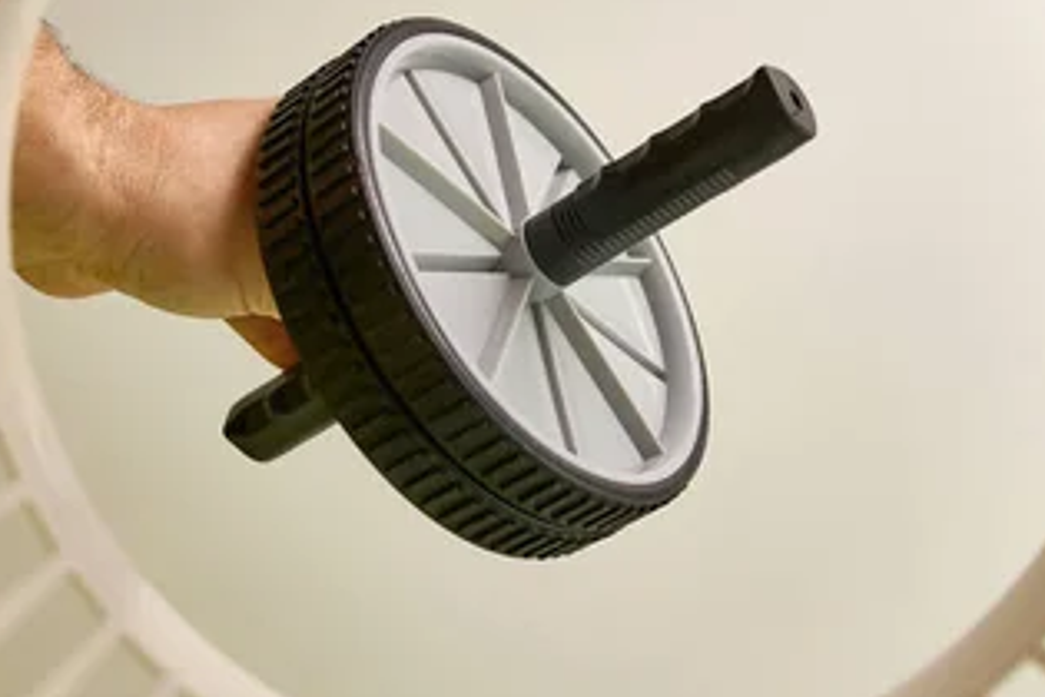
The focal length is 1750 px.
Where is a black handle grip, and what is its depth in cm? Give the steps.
Pixel: (671, 174)
Endpoints: (535, 260), (801, 94)
Size in the image = sqrt((801 - 535)^2 + (260 - 94)^2) = 314 px
Real size ≈ 8.8 cm
Distance from the camera = focal length * real size / size in the image = 1750 * 8.8 / 314 = 49.0 cm
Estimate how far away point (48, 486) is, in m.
0.466
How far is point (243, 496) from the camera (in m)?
0.645
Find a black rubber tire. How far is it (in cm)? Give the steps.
Pixel: (403, 346)
Endpoints: (283, 101), (542, 552)
Size in the image = sqrt((542 - 283)^2 + (552 - 101)^2) = 520 px
Real size ≈ 14.6 cm
Distance from the camera = focal length * real size / size in the image = 1750 * 14.6 / 520 = 49.1 cm
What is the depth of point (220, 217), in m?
0.545
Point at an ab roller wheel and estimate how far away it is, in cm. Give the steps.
Pixel: (495, 287)
Endpoints: (363, 41), (622, 526)
Size in the image = sqrt((622 - 363)^2 + (526 - 41)^2) = 550 px
Real size ≈ 16.4 cm
Distance from the camera = focal length * real size / size in the image = 1750 * 16.4 / 550 = 52.2 cm
